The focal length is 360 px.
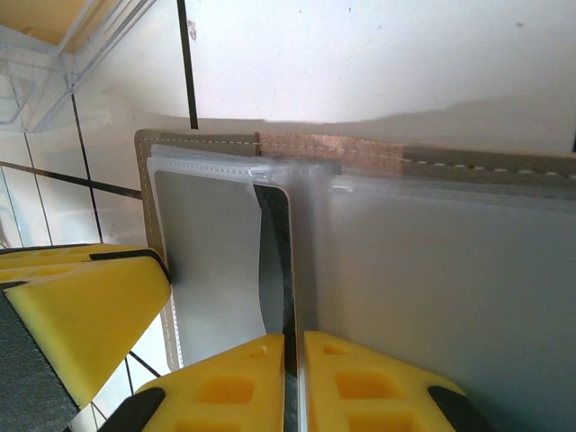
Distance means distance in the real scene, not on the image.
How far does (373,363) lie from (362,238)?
2.6 centimetres

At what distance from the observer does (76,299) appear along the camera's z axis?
0.091 metres

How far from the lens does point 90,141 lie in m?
0.172

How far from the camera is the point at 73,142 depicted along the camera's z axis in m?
0.188

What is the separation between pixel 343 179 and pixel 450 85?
0.025 meters

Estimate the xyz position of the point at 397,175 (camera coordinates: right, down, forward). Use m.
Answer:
(0.021, -0.008, 0.069)

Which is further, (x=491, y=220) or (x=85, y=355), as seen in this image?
(x=85, y=355)

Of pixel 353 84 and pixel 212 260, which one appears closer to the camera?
pixel 353 84

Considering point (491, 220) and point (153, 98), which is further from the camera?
point (153, 98)

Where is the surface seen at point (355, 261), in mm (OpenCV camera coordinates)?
(14, 9, 74)

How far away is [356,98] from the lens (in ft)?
0.247

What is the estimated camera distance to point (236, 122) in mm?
101

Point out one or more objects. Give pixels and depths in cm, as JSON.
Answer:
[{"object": "black card", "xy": [275, 261], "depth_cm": 8.6}]

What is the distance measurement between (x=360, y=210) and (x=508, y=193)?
0.083 feet

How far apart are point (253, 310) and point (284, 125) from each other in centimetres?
5.0

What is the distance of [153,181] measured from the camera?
11.5 centimetres

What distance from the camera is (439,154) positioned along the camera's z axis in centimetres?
6.6

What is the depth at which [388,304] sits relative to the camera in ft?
0.236
